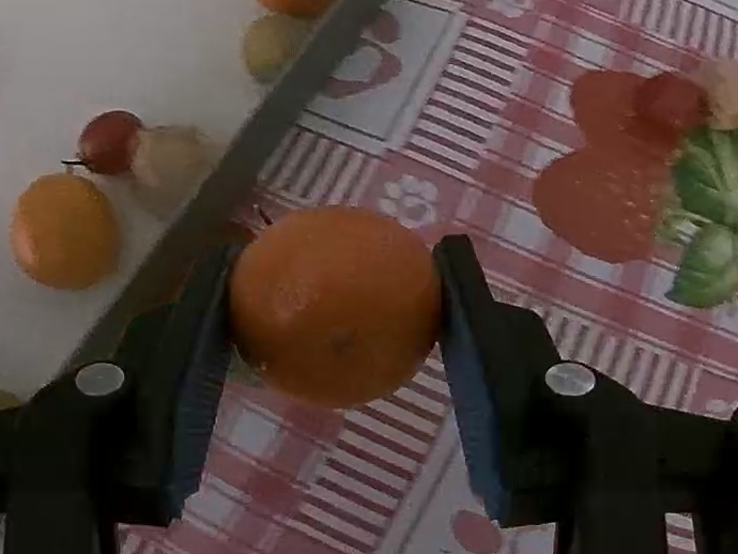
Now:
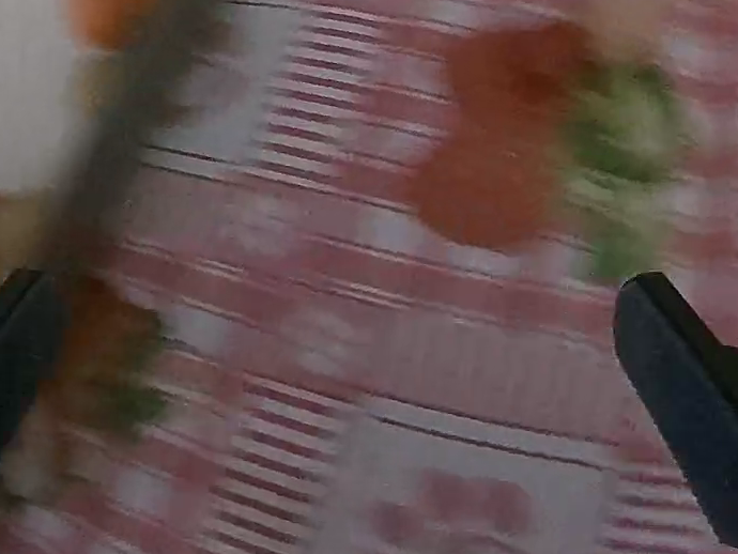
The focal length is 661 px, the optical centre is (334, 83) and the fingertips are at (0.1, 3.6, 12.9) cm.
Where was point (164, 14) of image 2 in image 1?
out of view
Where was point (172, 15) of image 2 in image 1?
out of view
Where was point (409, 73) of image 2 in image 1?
[548, 94]
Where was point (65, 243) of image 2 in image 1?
[221, 189]
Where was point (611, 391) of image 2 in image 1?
[679, 395]
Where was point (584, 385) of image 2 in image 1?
[659, 386]
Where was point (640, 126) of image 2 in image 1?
[733, 184]
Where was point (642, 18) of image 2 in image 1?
out of view
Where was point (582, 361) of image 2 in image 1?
[661, 366]
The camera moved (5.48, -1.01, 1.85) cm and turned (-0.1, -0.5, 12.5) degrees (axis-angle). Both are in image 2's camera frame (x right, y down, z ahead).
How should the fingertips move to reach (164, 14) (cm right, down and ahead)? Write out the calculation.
In image 1: out of view, so can't triangulate
Depth by eye ≈ 20.0 cm
Right of the camera ≈ -5.3 cm
Down from the camera ≈ -2.1 cm
Offset = (right, down, depth) − fingertips = (-5.3, -2.1, 20.0) − (0.1, 3.6, 12.9) = (-5.4, -5.7, 7.1) cm
Between the fingers? no
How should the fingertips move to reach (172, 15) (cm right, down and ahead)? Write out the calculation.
In image 1: out of view, so can't triangulate
Depth by eye ≈ 20.5 cm
Right of the camera ≈ -5.2 cm
Down from the camera ≈ -2.2 cm
Offset = (right, down, depth) − fingertips = (-5.2, -2.2, 20.5) − (0.1, 3.6, 12.9) = (-5.3, -5.8, 7.6) cm
Between the fingers? no
